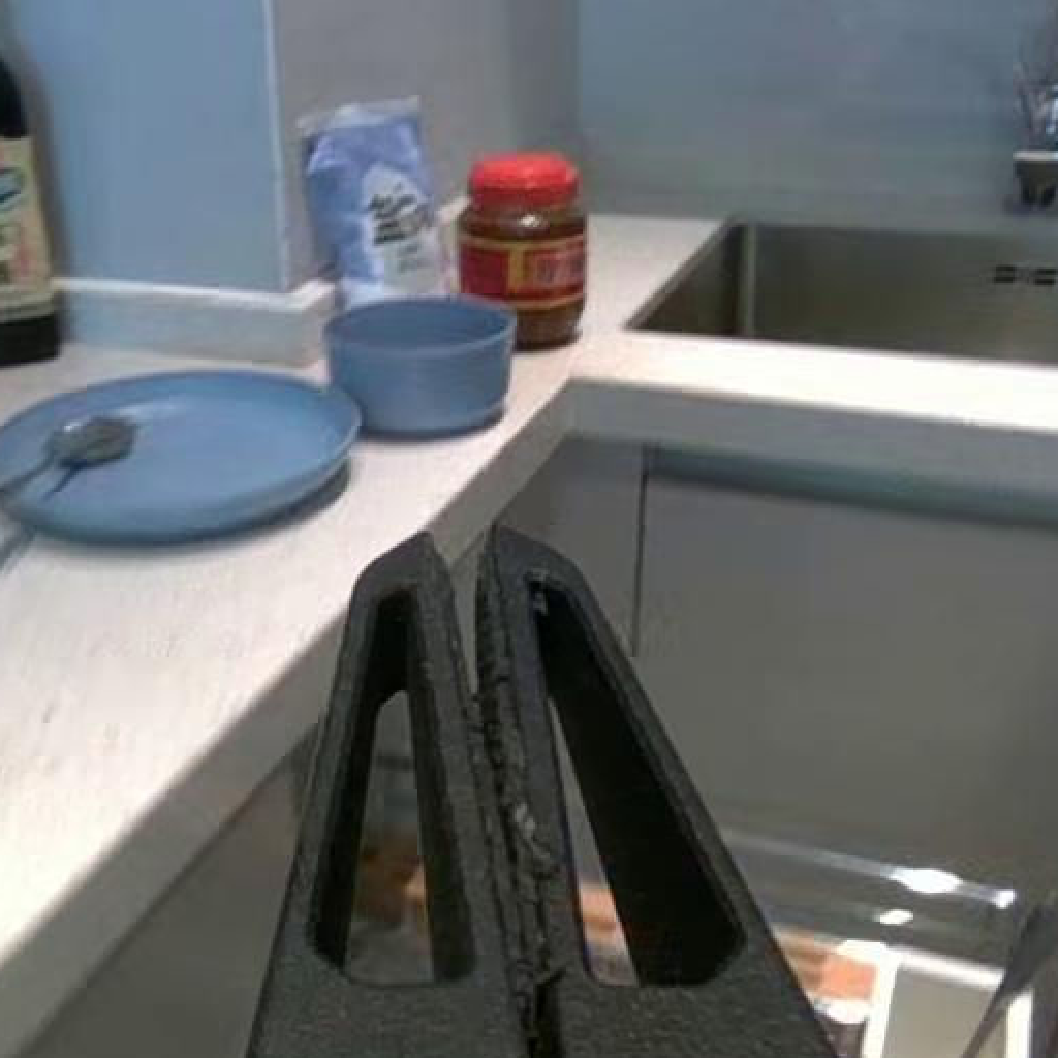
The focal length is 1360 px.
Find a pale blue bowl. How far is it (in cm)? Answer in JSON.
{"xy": [428, 362], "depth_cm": 75.0}
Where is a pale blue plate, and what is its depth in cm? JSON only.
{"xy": [244, 434], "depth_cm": 77.5}
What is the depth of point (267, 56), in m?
0.834
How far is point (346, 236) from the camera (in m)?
0.916
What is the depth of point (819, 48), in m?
1.278
